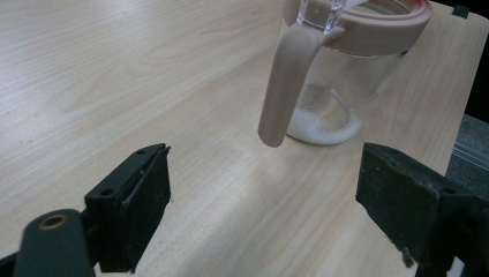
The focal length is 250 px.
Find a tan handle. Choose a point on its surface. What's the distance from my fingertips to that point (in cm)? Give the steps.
Where the fingertips would meet: at (267, 152), depth ≈ 11.2 cm
Tan handle: at (301, 43), depth ≈ 11.0 cm
Ahead = object depth − fingertip depth = 11.0 − 11.2 = -0.2 cm
Right of the fingertips ≈ 1.5 cm
Down from the fingertips ≈ -4.9 cm
Total distance = √(ahead² + right² + down²) = √((-0.2)² + 1.5² + (-4.9)²) = 5.1 cm
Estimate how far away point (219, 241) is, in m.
0.132
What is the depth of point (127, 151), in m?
0.165
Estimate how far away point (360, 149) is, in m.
0.187
